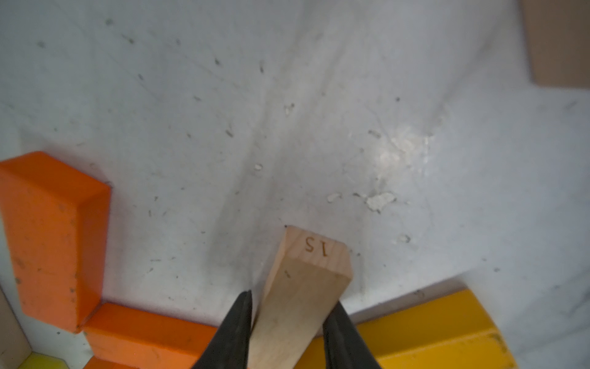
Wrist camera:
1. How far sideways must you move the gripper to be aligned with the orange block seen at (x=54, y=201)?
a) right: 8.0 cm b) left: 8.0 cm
b) left: 8.0 cm
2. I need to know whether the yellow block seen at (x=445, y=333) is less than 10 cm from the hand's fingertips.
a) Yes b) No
a) Yes
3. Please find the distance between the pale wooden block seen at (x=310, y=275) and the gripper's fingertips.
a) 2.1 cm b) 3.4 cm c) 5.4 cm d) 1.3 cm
b) 3.4 cm
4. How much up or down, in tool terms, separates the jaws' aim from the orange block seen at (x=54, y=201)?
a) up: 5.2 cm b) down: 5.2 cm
a) up: 5.2 cm
